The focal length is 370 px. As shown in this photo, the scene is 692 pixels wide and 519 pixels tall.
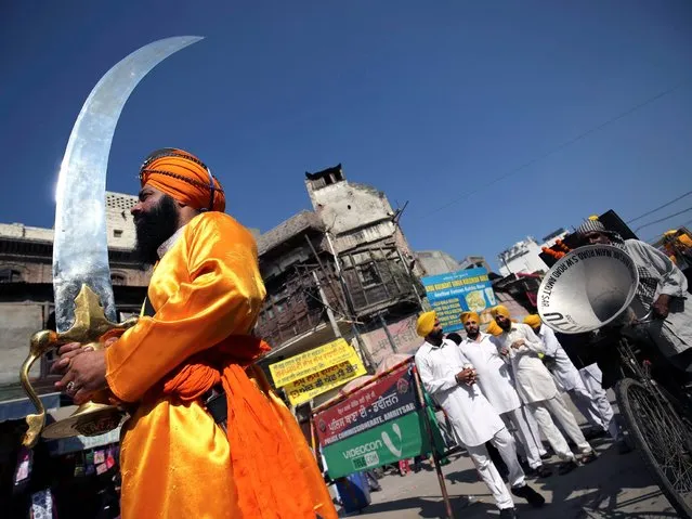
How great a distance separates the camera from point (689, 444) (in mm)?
2705

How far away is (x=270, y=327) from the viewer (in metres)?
18.6

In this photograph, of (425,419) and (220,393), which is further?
(425,419)

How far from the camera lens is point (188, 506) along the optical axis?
105 centimetres

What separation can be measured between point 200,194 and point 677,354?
145 inches

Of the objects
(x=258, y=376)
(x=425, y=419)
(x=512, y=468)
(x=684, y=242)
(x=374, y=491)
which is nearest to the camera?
(x=258, y=376)

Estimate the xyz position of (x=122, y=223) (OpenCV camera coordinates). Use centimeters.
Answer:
(-1658, -266, 2712)

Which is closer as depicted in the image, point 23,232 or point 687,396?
point 687,396

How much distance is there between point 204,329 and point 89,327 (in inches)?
17.4

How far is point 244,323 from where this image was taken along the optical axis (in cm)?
134

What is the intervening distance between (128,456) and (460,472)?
6.08 meters

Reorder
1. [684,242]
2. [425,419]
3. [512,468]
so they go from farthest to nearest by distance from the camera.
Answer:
[684,242] → [425,419] → [512,468]

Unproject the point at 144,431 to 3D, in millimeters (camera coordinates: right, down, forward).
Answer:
(-639, 546, 1157)

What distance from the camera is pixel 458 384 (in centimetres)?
407

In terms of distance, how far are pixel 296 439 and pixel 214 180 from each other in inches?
52.5

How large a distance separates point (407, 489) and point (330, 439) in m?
1.91

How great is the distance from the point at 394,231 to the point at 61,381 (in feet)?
65.3

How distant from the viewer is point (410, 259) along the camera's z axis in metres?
20.2

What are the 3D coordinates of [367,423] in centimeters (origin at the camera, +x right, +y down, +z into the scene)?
(30, 226, 505)

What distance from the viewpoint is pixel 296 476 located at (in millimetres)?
1247

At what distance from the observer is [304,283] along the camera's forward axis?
1809 cm

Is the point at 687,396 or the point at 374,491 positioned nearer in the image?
the point at 687,396

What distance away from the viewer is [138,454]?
3.74 ft
